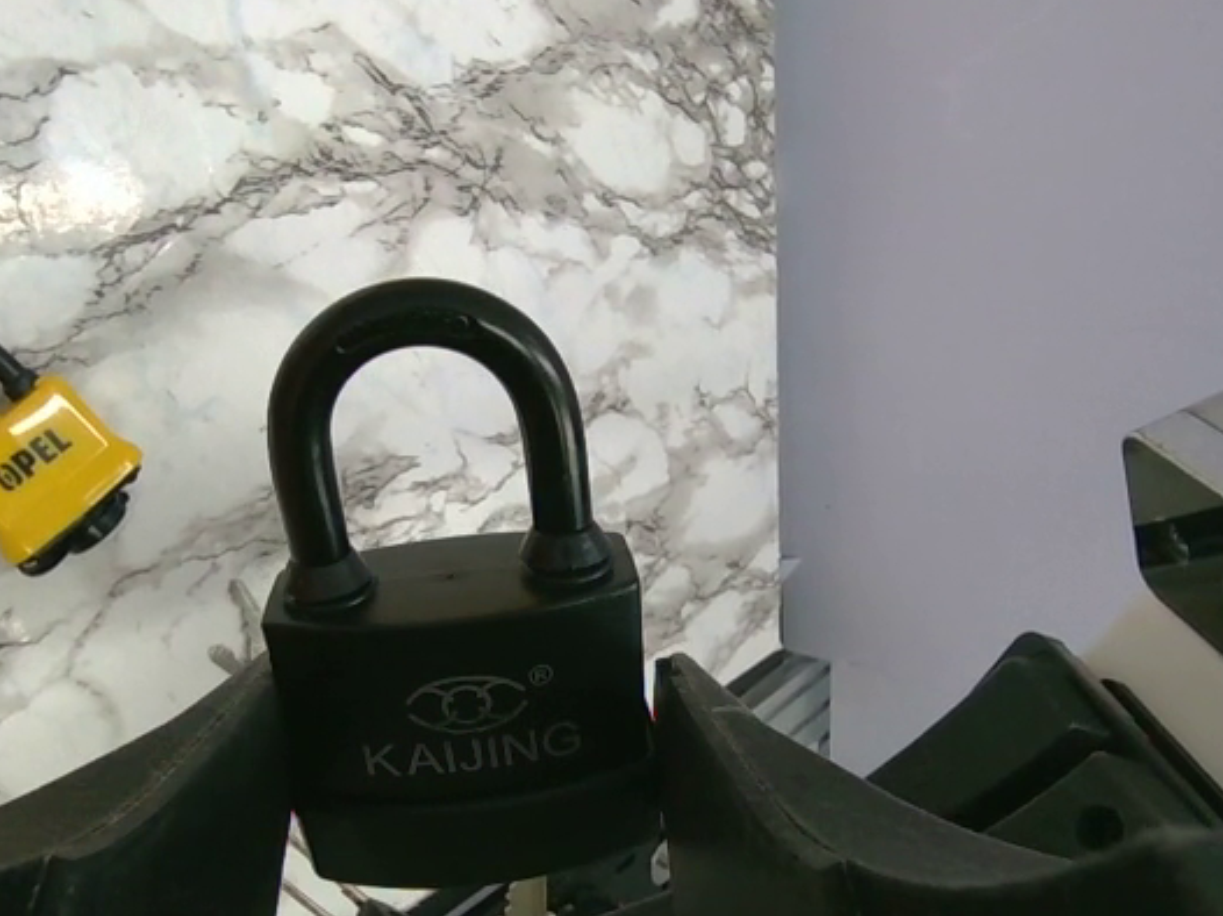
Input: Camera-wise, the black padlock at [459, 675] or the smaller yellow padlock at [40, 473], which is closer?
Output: The nearer one is the black padlock.
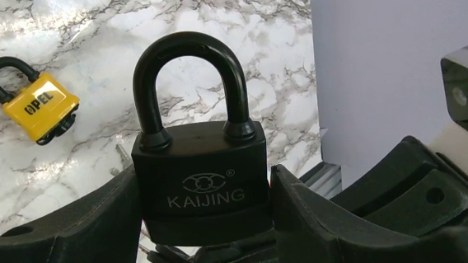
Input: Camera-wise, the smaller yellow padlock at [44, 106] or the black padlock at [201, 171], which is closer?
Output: The nearer one is the black padlock.
